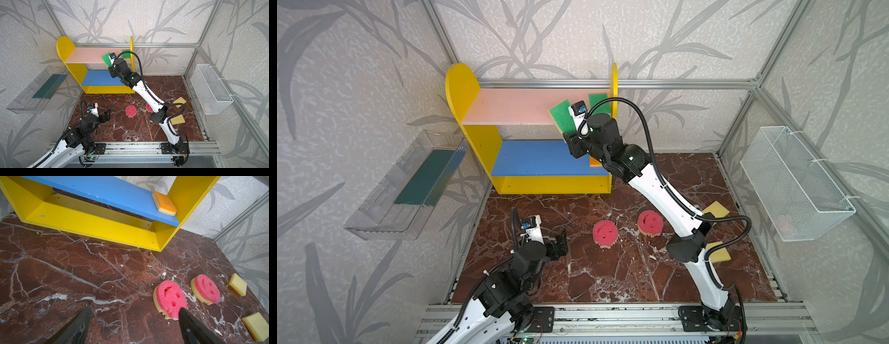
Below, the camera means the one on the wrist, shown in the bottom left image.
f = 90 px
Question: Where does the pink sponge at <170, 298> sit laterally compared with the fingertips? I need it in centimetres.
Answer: right: 11.1 centimetres

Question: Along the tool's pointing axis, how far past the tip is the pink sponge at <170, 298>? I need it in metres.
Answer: 0.140 metres

